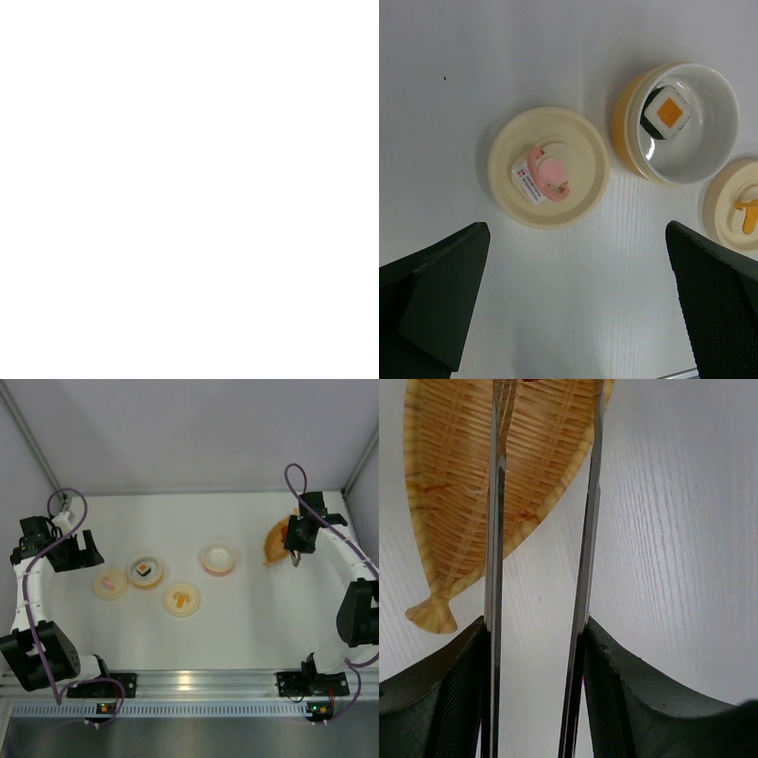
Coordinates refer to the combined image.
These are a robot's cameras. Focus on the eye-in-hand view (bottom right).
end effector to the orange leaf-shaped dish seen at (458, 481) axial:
11.1cm.
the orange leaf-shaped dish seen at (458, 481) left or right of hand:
Left.
